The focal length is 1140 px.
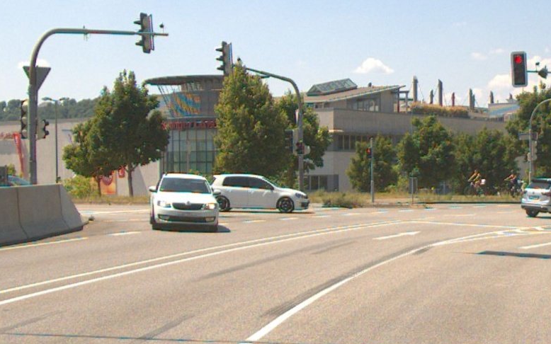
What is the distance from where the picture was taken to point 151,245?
84.9 feet

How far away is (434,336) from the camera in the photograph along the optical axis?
39.1 ft

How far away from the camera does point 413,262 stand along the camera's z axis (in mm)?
22692

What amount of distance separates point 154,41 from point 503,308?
29606 millimetres

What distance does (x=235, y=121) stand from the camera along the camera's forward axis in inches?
2856

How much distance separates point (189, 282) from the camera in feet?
57.8

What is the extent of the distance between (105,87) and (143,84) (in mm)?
2507

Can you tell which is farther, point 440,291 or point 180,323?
point 440,291

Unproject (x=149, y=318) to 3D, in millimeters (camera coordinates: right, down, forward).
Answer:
(-1435, 1607, 13353)

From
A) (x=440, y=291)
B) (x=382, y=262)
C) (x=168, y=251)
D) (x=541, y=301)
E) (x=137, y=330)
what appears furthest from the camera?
(x=168, y=251)

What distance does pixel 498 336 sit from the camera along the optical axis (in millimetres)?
11875

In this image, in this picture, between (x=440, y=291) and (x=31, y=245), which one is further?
(x=31, y=245)

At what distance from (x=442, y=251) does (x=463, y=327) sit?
13.9 m

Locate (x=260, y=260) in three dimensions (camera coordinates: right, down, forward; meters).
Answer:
(-0.29, 1.65, 22.51)

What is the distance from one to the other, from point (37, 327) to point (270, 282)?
6.20 meters

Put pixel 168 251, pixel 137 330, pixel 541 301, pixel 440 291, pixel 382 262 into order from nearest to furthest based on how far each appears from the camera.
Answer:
pixel 137 330
pixel 541 301
pixel 440 291
pixel 382 262
pixel 168 251

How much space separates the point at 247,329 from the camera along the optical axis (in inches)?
485

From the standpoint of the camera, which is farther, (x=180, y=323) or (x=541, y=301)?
(x=541, y=301)

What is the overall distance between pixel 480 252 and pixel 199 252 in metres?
7.00

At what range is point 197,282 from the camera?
1765 centimetres

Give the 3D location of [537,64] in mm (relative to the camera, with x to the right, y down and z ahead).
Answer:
(10694, -4200, 46144)

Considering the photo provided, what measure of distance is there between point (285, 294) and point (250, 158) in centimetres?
5608

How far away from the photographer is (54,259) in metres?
21.7
